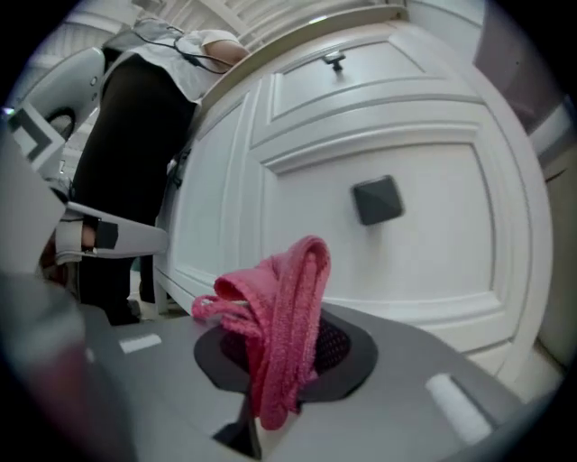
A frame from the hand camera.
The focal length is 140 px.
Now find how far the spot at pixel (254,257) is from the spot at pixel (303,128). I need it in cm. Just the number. 14.9
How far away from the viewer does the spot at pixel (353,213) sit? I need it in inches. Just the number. 4.0
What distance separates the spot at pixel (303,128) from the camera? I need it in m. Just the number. 0.125
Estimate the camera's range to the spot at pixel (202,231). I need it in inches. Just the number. 8.7
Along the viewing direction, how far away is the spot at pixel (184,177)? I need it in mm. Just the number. 309
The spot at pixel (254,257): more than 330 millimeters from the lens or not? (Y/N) N
